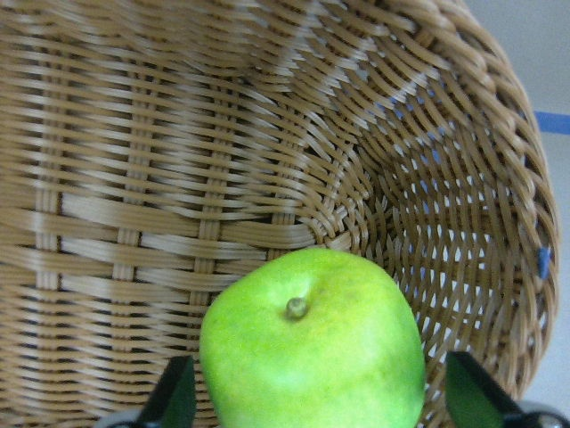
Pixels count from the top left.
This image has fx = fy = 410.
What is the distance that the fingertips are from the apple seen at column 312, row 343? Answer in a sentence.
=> The gap between the jaw tips and the apple seen at column 312, row 343 is about 2.7 centimetres.
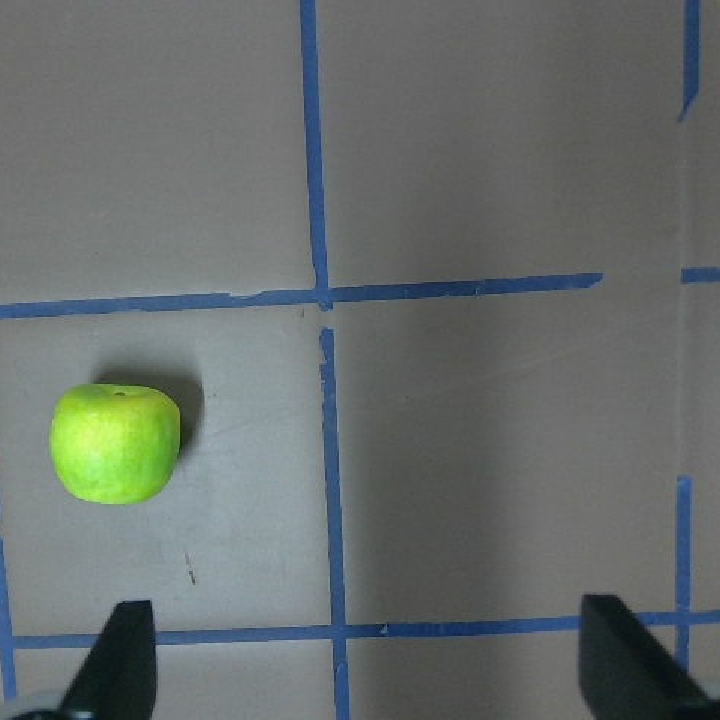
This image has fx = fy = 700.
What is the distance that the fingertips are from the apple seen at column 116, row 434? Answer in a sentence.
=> The gap between the jaw tips and the apple seen at column 116, row 434 is about 27.6 centimetres.
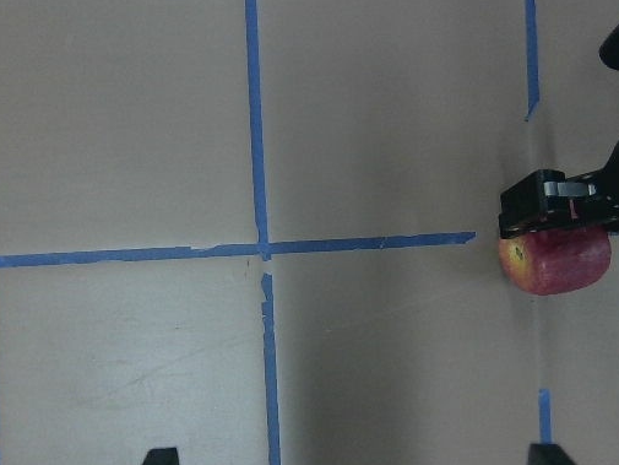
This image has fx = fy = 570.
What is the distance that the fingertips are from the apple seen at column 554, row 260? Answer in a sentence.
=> The gap between the jaw tips and the apple seen at column 554, row 260 is about 33.2 centimetres.
